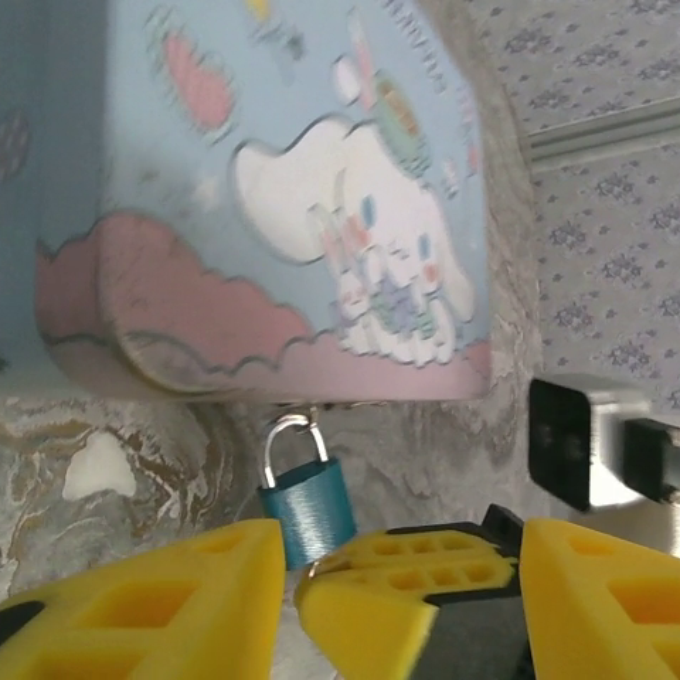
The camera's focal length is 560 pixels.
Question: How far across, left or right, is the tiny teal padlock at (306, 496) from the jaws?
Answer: 2.6 cm left.

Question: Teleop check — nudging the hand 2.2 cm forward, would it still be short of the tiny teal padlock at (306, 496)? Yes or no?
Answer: Yes.

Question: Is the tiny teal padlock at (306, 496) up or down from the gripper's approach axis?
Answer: Down.

